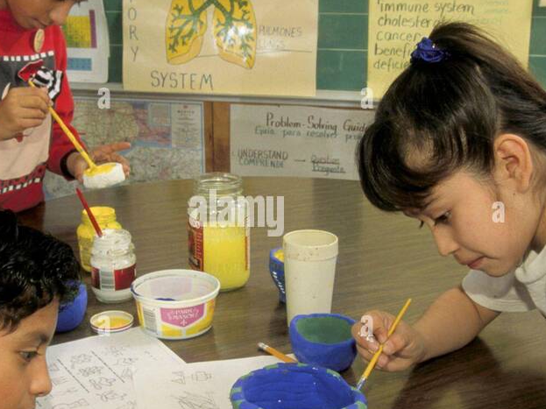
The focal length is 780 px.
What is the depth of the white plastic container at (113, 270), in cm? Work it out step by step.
Edge pixels: (113, 228), (113, 302)
Physical span parallel to the image plane: about 12.8 cm
Apparent span = 302 - 228 = 74 px
Depth = focal length * physical span / apparent span = 780 * 12.8 / 74 = 134.9 cm
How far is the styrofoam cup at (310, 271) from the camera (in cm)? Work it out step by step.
Edge pixels: (309, 229), (313, 314)
Physical span parallel to the image plane: about 13.4 cm
Apparent span = sqrt((313 - 309)^2 + (314 - 229)^2) = 85 px
Depth = focal length * physical span / apparent span = 780 * 13.4 / 85 = 123.0 cm
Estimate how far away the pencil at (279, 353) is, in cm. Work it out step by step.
Edge pixels: (257, 345), (297, 361)
Physical span parallel to the image plane: about 6.4 cm
Apparent span = sqrt((297 - 257)^2 + (361 - 345)^2) = 43 px
Depth = focal length * physical span / apparent span = 780 * 6.4 / 43 = 116.1 cm
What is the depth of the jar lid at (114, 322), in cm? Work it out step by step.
Edge pixels: (90, 325), (133, 317)
Physical span parallel to the image plane: about 7.2 cm
Apparent span = sqrt((133 - 90)^2 + (325 - 317)^2) = 44 px
Depth = focal length * physical span / apparent span = 780 * 7.2 / 44 = 127.6 cm
